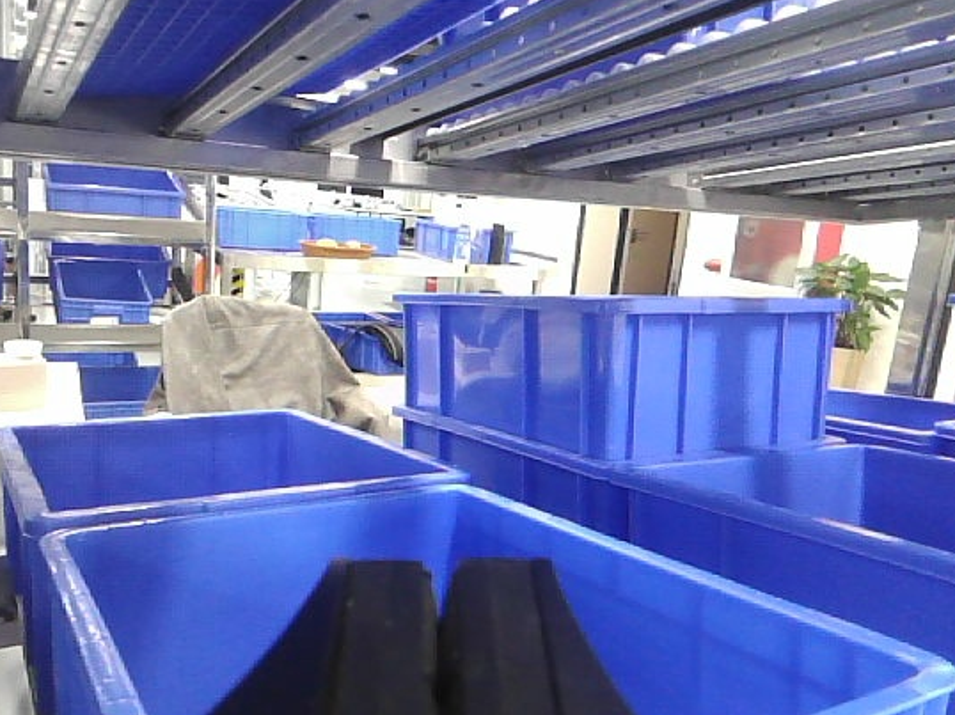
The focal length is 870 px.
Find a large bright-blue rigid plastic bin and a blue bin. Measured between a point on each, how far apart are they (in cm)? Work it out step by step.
Large bright-blue rigid plastic bin: at (609, 378), depth ~ 81.3 cm
Blue bin: at (877, 542), depth ~ 57.2 cm
Difference in the image plane ~ 15.8 cm
Depth difference = 81.3 - 57.2 = 24.1 cm
Straight-line distance = sqrt(difference in the image plane**2 + depth difference**2) = sqrt(15.8**2 + 24.1**2) = 28.8 cm
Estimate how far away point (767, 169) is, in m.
1.15
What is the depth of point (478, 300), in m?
0.99
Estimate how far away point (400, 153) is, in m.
1.05
